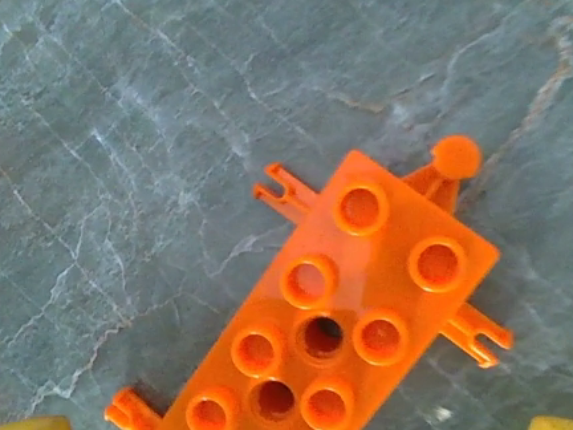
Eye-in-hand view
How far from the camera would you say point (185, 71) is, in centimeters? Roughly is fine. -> 12 centimeters
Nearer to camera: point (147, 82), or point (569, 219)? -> Point (569, 219)
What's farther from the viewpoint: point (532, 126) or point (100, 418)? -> Point (100, 418)
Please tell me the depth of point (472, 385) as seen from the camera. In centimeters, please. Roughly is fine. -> 11 centimeters
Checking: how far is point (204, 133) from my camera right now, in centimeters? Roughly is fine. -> 12 centimeters
